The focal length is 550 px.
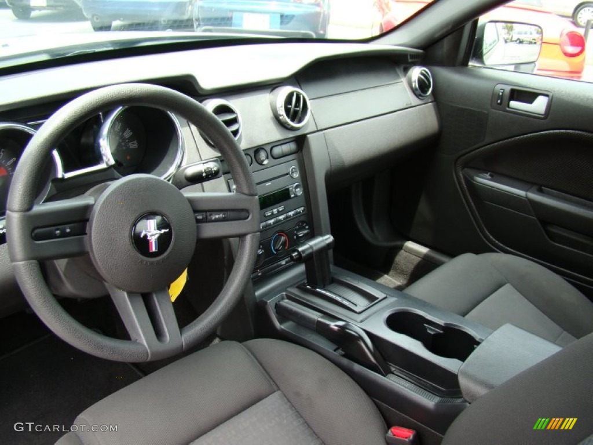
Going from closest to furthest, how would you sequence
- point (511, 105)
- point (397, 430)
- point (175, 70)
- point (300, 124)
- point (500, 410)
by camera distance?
point (500, 410), point (397, 430), point (175, 70), point (300, 124), point (511, 105)

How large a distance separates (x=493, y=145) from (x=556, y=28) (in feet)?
2.33

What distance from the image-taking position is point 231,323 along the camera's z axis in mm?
1652

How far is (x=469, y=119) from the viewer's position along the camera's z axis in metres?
2.04

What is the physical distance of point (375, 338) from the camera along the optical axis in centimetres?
128

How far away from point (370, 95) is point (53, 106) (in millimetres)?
1104

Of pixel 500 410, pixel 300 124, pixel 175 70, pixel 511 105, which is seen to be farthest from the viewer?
pixel 511 105

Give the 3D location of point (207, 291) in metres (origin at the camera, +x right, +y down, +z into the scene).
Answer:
(-0.27, 0.21, 1.71)

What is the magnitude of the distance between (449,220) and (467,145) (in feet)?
1.03

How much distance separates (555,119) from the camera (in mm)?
1802

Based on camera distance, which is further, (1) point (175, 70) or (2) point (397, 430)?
(1) point (175, 70)

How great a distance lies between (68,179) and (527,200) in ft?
4.97

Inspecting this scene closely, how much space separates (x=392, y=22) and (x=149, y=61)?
3.95 ft

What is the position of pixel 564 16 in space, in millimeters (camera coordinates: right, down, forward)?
(1141, -877, 2350)

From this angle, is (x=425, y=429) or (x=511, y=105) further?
(x=511, y=105)

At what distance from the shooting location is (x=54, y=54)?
133cm

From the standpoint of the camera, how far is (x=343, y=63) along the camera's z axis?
6.14 feet

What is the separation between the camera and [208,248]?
5.04 ft

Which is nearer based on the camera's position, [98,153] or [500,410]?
[500,410]

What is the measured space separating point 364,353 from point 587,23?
188 cm

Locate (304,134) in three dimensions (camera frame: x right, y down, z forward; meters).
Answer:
(0.02, -0.26, 1.64)

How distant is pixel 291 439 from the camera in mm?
1074

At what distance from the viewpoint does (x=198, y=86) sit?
1.37 m
